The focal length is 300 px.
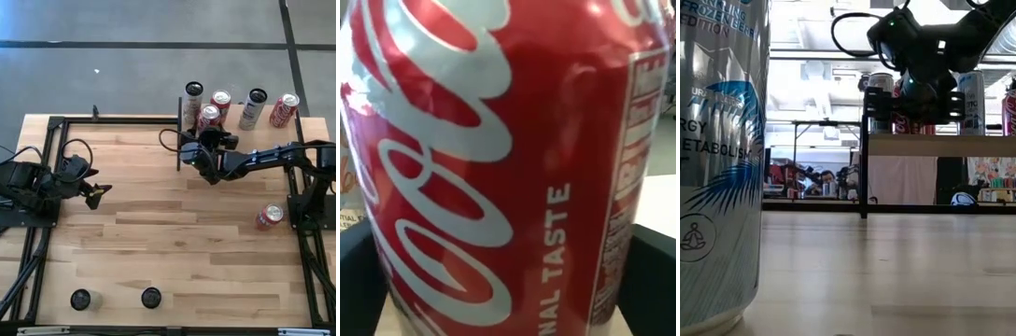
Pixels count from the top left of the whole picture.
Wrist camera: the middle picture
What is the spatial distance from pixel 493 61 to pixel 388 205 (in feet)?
0.109

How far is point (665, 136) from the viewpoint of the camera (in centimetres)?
289.9

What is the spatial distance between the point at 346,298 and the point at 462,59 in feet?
0.183

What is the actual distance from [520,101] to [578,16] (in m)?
0.014

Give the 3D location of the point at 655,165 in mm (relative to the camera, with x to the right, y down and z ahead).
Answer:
(1089, -17, 2406)

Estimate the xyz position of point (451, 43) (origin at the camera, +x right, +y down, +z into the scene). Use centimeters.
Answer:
(-0.8, -1.8, 4.3)

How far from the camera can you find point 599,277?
6.6 cm

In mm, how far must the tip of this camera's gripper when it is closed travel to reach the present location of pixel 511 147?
66

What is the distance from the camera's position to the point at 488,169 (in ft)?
0.160

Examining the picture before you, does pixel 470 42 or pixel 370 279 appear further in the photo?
pixel 370 279

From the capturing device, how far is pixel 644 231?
0.090 m

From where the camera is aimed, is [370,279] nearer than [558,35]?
No

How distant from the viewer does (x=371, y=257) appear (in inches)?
2.89

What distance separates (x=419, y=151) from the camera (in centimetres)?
4.9

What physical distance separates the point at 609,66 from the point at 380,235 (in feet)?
0.177

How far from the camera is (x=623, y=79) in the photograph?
0.047 m

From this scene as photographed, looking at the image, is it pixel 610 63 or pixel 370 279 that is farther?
pixel 370 279

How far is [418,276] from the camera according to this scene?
0.201ft

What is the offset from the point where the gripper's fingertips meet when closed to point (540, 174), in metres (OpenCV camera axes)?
(0.007, -0.018, -0.060)

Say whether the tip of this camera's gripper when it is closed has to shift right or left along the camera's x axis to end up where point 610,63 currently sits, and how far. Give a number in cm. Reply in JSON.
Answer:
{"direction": "right", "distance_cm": 1.7}

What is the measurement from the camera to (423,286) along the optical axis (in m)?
0.062

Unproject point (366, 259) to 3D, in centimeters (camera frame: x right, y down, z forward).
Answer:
(-3.5, 2.3, 7.1)

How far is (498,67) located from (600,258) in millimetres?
43
